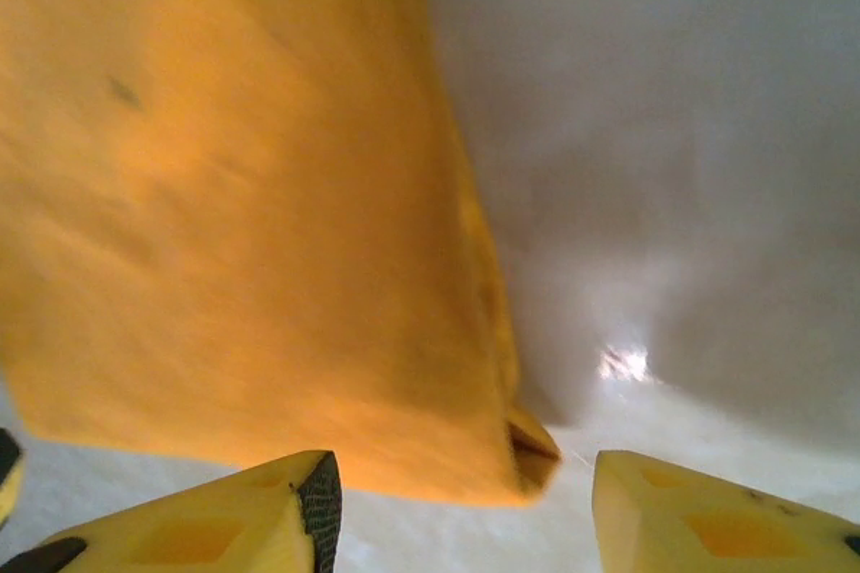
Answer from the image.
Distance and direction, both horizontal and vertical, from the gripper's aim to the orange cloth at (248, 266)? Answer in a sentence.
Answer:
To line the gripper up with the orange cloth, it should move 5.3 cm left and 1.1 cm up.
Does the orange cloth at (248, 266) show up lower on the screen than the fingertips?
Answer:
No.
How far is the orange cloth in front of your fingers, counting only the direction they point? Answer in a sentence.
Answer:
In the pointing direction, the distance still to close between the jaws and the orange cloth is 5.7 cm.
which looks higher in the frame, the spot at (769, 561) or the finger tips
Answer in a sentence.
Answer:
The finger tips are higher in the frame.
